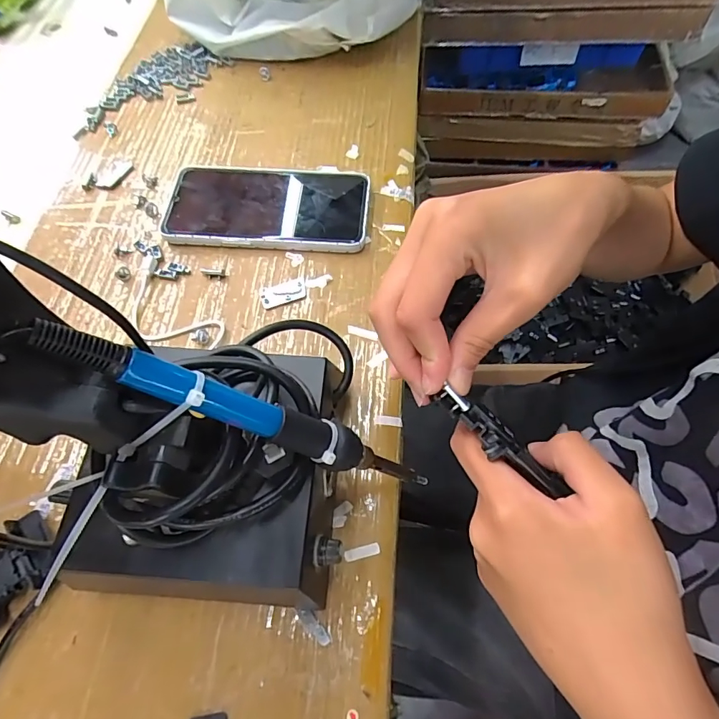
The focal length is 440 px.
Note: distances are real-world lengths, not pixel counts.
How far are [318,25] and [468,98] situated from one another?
1.683ft

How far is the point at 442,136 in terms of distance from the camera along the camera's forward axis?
2.954 ft

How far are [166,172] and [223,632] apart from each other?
37.0 centimetres

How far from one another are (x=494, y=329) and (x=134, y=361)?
14.0cm

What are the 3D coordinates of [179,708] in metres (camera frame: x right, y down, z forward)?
(-0.092, 0.179, 0.225)

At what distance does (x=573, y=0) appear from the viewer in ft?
2.323

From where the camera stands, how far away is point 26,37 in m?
0.512

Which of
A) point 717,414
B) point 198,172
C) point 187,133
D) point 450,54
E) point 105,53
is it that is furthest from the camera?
point 450,54

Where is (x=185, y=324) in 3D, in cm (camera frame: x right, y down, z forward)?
(-13.0, -2.7, 32.8)

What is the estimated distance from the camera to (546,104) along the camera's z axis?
83.5cm

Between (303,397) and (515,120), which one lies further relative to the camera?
(515,120)

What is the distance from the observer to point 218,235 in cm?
34.6

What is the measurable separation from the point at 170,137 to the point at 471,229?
1.226 feet

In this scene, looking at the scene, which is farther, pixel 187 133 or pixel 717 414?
pixel 187 133

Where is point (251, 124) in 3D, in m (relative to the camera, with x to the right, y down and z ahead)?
(-0.103, -0.225, 0.419)

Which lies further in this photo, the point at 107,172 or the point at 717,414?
the point at 107,172

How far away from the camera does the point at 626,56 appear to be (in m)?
0.817

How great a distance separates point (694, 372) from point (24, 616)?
0.434m

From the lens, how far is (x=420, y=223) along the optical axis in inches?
7.19

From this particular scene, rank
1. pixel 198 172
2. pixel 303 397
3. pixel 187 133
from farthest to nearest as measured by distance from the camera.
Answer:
pixel 187 133, pixel 198 172, pixel 303 397

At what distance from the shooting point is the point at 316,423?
8.19 inches

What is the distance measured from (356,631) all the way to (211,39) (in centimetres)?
53.8

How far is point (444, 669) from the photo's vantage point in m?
0.380
